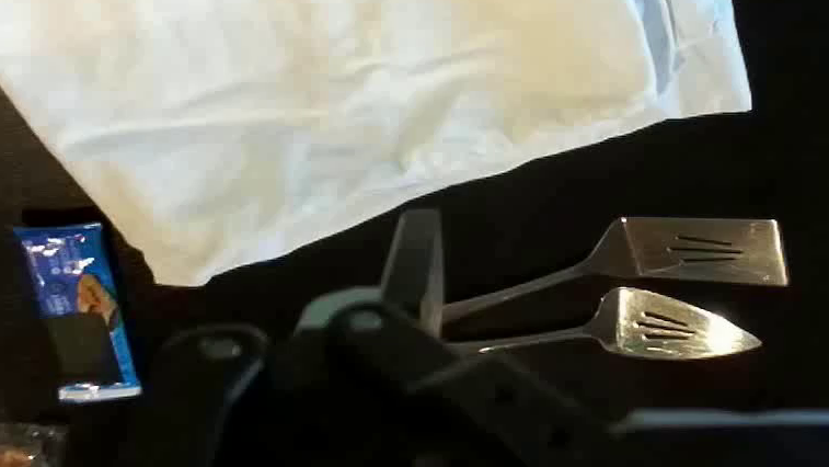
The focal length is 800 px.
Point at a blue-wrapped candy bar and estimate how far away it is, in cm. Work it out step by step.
Pixel: (68, 264)
Edge pixels: (45, 319), (117, 301)
Size in the image = √((117 - 45)² + (319 - 301)²) = 74 px
Actual size ≈ 4.8 cm
Depth = focal length · actual size / size in the image = 800 · 4.8 / 74 = 51.9 cm
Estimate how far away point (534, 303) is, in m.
0.535
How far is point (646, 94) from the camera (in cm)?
43.8
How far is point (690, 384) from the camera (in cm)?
58.7
